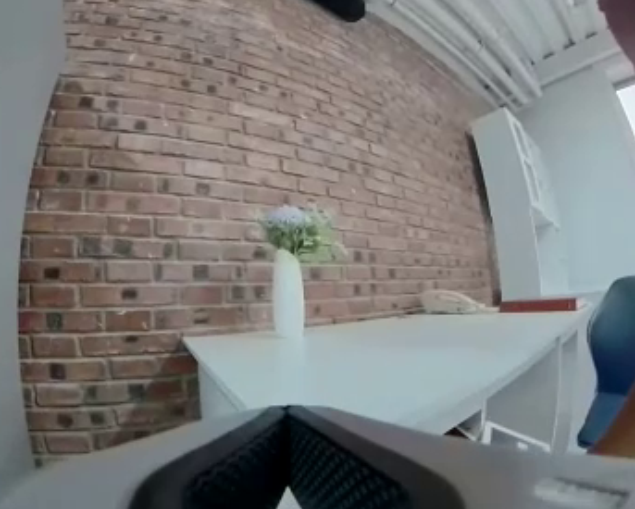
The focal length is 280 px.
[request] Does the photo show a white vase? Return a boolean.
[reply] true
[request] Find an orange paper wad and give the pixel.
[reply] no orange paper wad in view
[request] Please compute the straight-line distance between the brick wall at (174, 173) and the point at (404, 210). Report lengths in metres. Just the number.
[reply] 0.953
